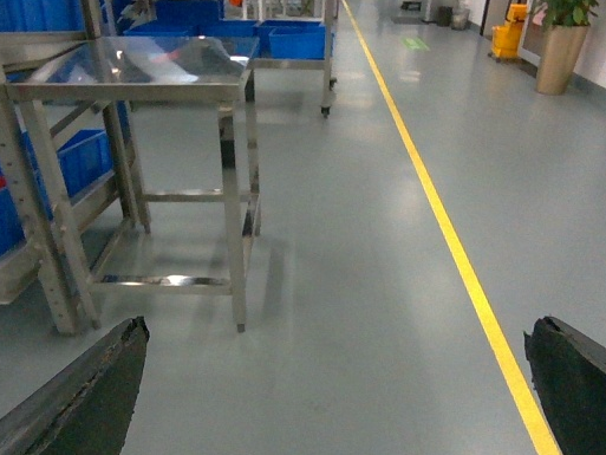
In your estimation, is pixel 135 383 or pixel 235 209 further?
pixel 235 209

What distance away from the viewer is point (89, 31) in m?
1.561

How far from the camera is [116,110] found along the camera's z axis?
1.682 m

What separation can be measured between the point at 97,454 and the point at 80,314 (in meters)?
1.605

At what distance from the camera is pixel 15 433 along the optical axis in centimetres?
6.5

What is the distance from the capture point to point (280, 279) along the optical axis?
1742mm

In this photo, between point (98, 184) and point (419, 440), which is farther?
point (98, 184)

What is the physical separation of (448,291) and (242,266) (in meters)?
0.778

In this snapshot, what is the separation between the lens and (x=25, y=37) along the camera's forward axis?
4.047 feet

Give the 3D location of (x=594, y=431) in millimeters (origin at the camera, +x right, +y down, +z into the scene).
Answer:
(51, 36, 84)

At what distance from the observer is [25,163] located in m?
1.157

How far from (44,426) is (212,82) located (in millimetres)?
1099

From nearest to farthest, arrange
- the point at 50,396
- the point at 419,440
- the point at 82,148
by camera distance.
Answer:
1. the point at 50,396
2. the point at 419,440
3. the point at 82,148

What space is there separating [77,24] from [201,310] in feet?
3.480

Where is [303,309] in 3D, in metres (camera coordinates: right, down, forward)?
(-0.001, 0.275, 1.605)

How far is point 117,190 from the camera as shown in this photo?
189.0 cm

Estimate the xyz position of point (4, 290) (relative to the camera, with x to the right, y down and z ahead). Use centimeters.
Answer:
(-76.0, 16.0, 118.7)

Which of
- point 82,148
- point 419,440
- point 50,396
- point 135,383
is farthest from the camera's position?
point 82,148

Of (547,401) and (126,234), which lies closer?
(547,401)

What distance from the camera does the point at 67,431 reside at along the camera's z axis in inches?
2.70

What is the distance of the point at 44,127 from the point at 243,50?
0.605m

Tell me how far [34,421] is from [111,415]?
1.7 centimetres

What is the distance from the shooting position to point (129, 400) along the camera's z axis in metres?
0.091
